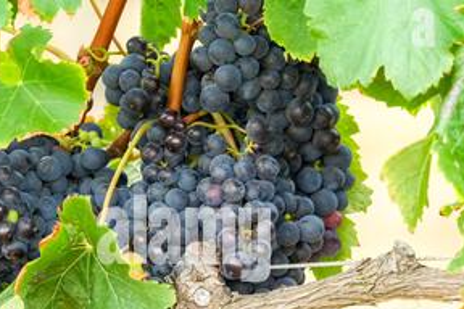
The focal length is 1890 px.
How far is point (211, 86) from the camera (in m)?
1.089
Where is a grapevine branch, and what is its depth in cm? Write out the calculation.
Position in the image: (182, 63)
Edge pixels: (173, 110), (190, 20)
Span in the image = sqrt((190 - 173)**2 + (110 - 20)**2) = 92 px
True span ~ 5.4 cm
Depth = focal length * true span / span in the image = 1890 * 5.4 / 92 = 110.9 cm
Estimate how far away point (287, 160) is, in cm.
111.3
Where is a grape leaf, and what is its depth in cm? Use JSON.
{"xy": [91, 306], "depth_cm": 107.6}
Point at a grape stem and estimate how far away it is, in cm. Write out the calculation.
Position in the image: (121, 169)
Edge pixels: (99, 222), (149, 121)
Span in the image = sqrt((149 - 99)**2 + (222 - 121)**2) = 113 px
True span ~ 6.5 cm
Depth = focal length * true span / span in the image = 1890 * 6.5 / 113 = 108.7 cm
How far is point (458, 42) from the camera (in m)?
0.973
